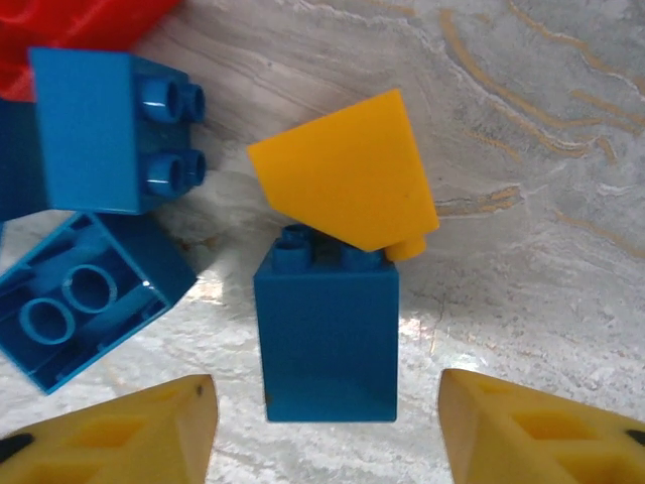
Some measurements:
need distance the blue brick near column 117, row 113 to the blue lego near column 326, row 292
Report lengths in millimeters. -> That's roughly 55 millimeters.
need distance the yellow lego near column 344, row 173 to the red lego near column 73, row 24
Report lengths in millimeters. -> That's roughly 64 millimeters.
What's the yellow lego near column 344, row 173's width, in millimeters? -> 28 millimeters
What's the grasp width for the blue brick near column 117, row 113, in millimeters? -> About 34 millimeters across.
